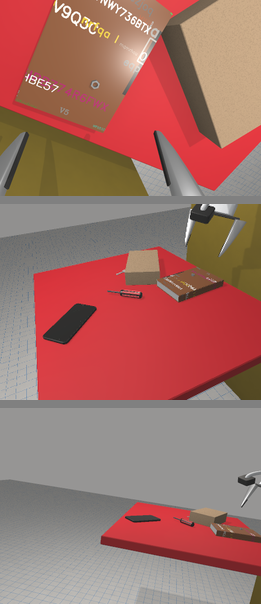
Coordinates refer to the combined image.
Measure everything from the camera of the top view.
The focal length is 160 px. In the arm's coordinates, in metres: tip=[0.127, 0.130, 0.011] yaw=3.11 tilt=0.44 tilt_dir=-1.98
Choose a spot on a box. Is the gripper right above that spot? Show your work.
Box: pixel (228, 64)
Where the gripper would land: (85, 98)
Error right in the image ≈ 0.175 m
Error up in the image ≈ 0.043 m
Image right, in the arm's axes = (cos(yaw), sin(yaw)) = (cos(3.11), sin(3.11)) = (-1.000, 0.032)
Image up, in the arm's axes = (-sin(yaw), cos(yaw)) = (-0.032, -1.000)
Move = error right × image right + error up × image up = 0.175 × (-1.000, 0.032) + 0.043 × (-0.032, -1.000) = (-0.176, -0.037) m
Target = tip + move = (0.127, 0.130) + (-0.176, -0.037) = (-0.049, 0.093) m
Distance to move = √((-0.176)² + (-0.037)²) = 0.180 m
Lined up (within 0.02 m)? 0.180 ≥ 0.02, so no
